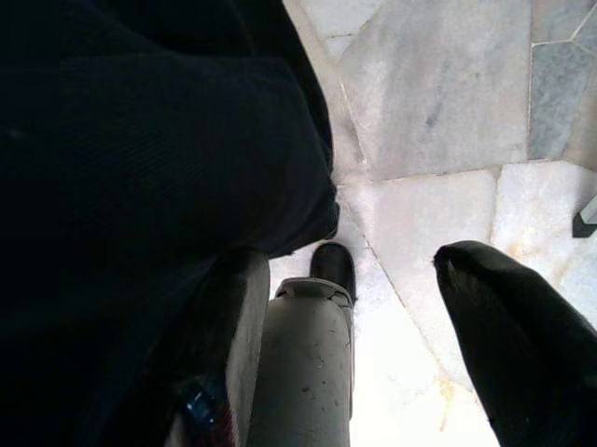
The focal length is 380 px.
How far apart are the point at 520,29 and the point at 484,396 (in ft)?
2.122

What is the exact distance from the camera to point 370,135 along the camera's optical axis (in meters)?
0.598

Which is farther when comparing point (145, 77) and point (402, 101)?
point (402, 101)

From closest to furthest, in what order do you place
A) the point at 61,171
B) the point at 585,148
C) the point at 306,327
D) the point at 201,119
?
the point at 61,171, the point at 201,119, the point at 306,327, the point at 585,148

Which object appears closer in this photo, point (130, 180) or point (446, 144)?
point (130, 180)

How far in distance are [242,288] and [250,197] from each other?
3.7cm

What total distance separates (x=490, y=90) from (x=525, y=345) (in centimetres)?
60.5

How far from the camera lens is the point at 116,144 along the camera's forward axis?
0.071 meters

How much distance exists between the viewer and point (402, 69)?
1.924ft

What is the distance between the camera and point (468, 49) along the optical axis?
1.877ft

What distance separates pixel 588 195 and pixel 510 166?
4.73 inches

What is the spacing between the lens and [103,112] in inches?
2.78

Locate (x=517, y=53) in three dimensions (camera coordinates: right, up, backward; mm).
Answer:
(328, 242, -564)

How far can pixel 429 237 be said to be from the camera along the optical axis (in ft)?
1.941

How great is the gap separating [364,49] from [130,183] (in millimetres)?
596

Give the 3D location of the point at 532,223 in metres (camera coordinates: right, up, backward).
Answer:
(0.357, -0.013, -0.574)

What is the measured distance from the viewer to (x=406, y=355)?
604 millimetres

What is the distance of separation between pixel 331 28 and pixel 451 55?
192mm

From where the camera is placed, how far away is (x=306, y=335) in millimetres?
195

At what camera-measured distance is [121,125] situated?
0.238ft

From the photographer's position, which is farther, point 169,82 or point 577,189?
point 577,189

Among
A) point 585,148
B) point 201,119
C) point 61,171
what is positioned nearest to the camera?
point 61,171

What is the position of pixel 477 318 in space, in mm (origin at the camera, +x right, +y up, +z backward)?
(38, -22, -80)
